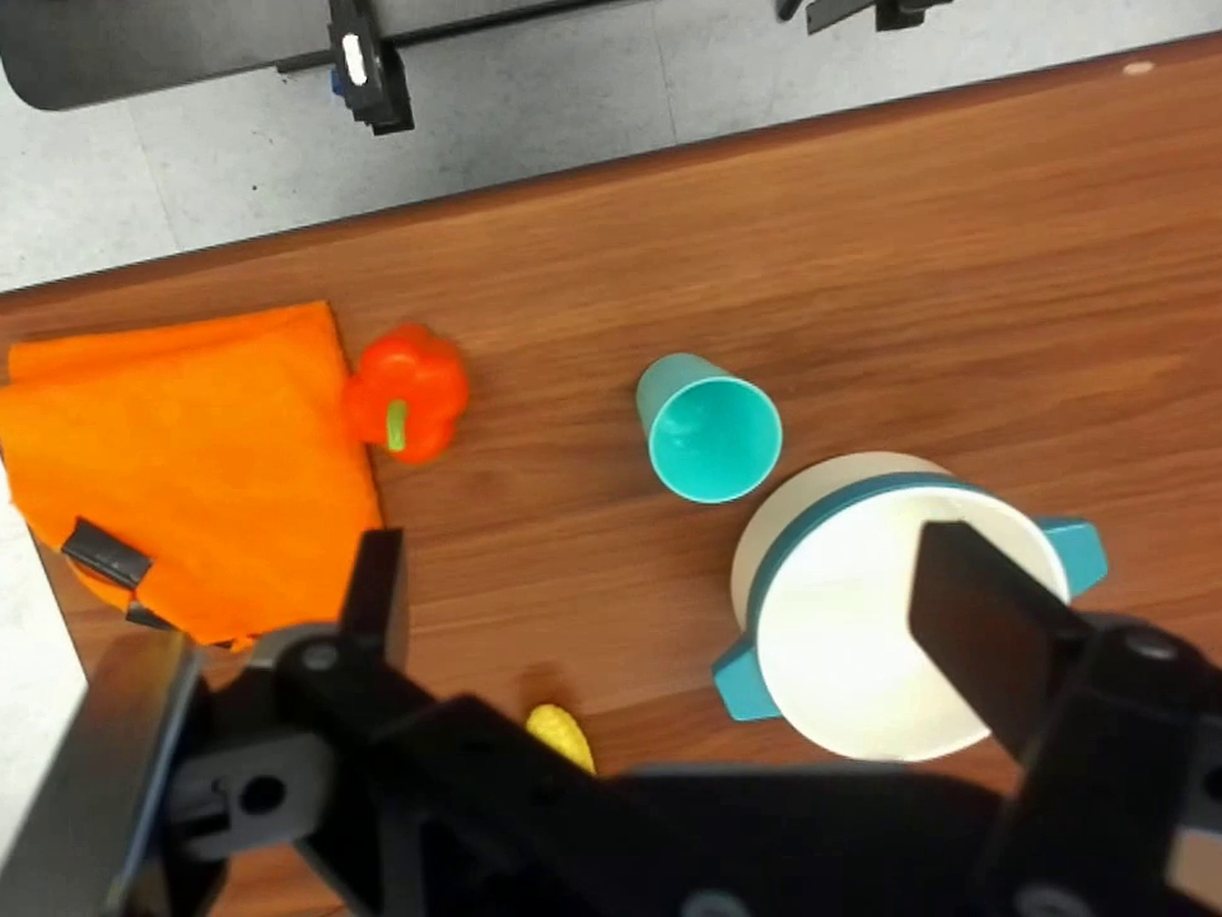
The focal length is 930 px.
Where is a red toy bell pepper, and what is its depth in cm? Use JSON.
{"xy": [409, 383], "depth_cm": 35.2}
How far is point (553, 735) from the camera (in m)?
0.442
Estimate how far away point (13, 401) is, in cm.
39.7
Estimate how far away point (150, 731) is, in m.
0.099
